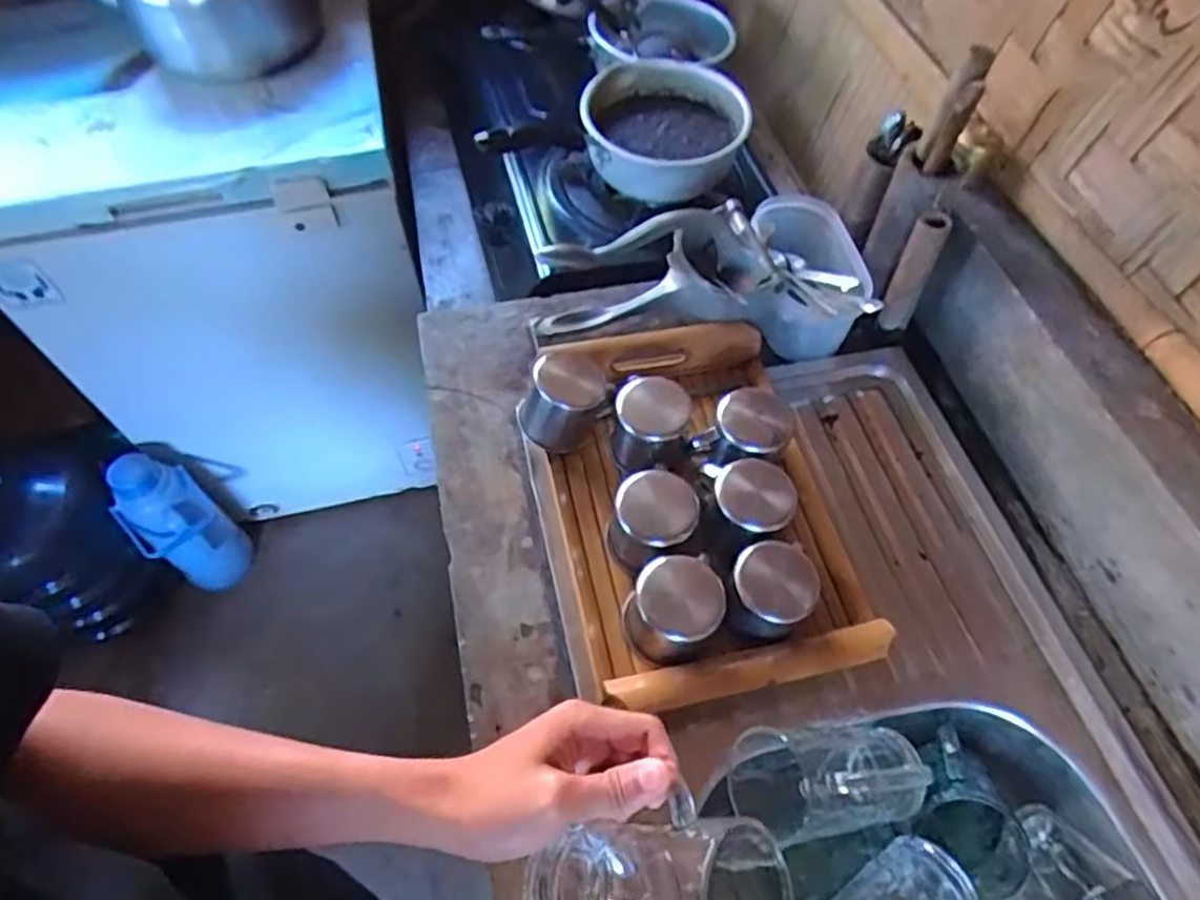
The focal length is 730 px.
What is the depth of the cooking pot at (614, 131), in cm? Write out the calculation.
Edges: (475, 143), (751, 108)
Physical size ≈ 32.7 cm
Size in pixels = √((751 − 475)² + (143 − 108)²) = 278 px
Depth = focal length × physical size / size in pixels = 730 × 32.7 / 278 = 85.9 cm
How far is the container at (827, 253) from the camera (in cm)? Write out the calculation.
Edges: (806, 195), (806, 360)
Physical size ≈ 17.3 cm
Size in pixels = 360 − 195 = 165 px
Depth = focal length × physical size / size in pixels = 730 × 17.3 / 165 = 76.5 cm
